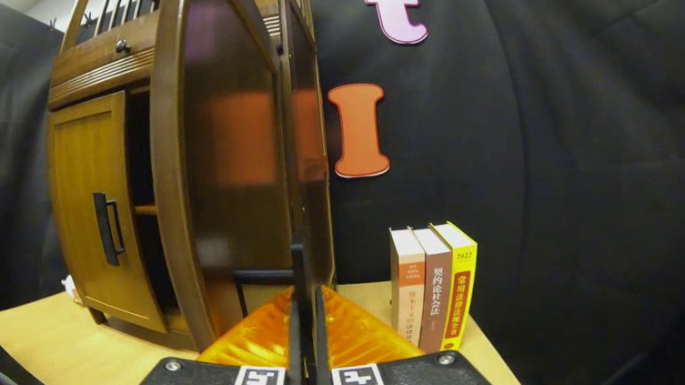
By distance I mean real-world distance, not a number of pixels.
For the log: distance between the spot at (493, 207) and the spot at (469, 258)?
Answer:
54.7 cm.
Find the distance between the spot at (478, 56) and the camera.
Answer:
81.8 cm.
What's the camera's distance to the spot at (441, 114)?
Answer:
86.2 cm.
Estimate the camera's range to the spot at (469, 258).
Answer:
42.4 cm.
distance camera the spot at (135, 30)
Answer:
35.2 cm.
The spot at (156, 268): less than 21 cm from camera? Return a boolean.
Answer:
False
